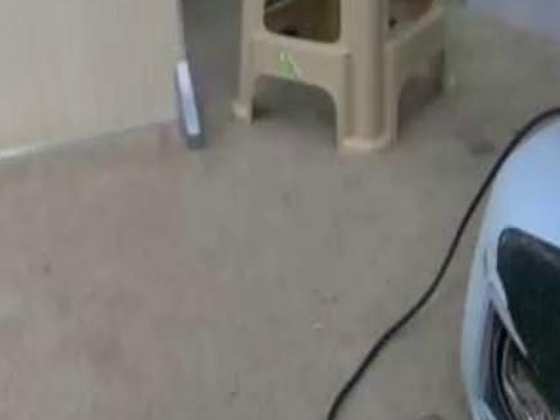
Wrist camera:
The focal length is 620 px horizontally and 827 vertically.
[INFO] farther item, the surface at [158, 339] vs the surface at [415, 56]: surface at [415, 56]
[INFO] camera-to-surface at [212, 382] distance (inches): 30.7
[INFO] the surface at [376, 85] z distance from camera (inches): 48.0
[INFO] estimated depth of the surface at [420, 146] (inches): 49.0
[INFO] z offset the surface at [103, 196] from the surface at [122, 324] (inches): 11.0
